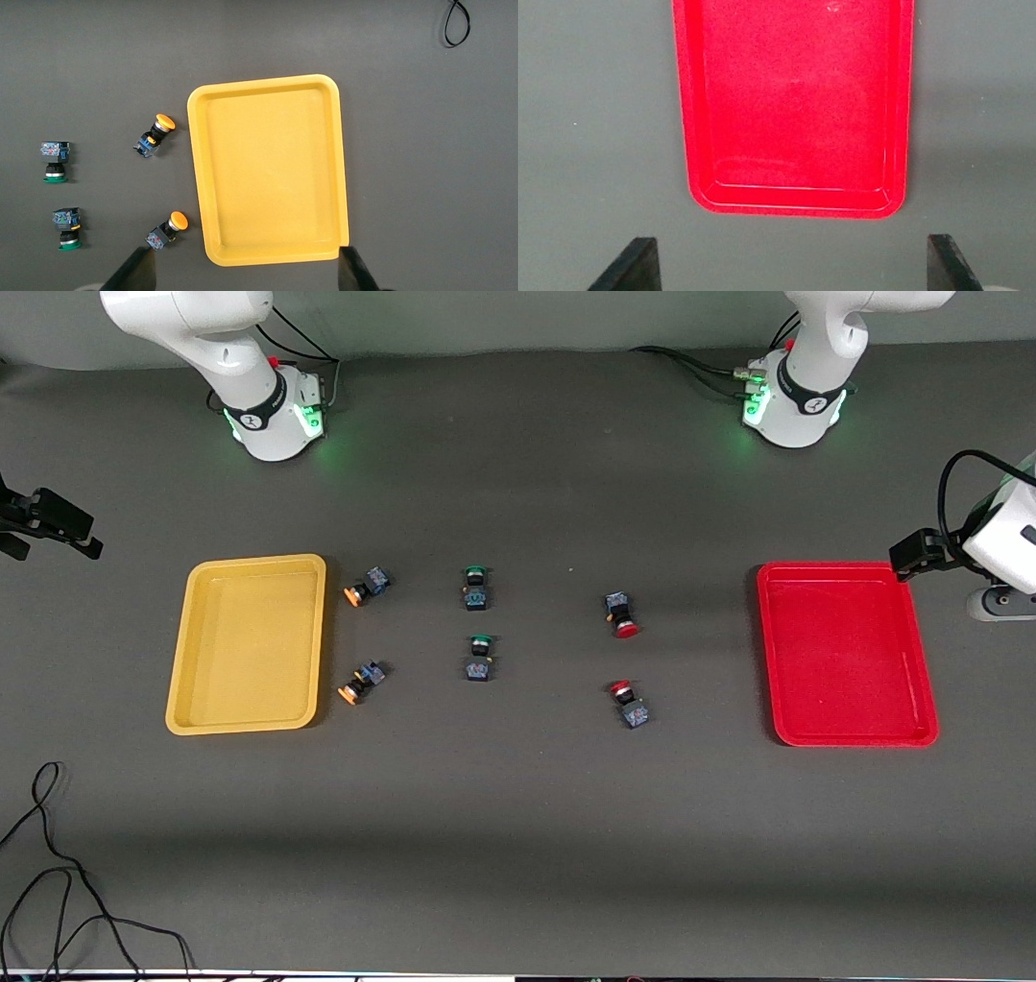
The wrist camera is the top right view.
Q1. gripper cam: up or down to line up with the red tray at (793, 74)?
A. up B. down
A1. A

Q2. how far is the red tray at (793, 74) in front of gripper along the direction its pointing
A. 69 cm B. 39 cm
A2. B

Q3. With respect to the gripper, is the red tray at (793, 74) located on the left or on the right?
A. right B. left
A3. B

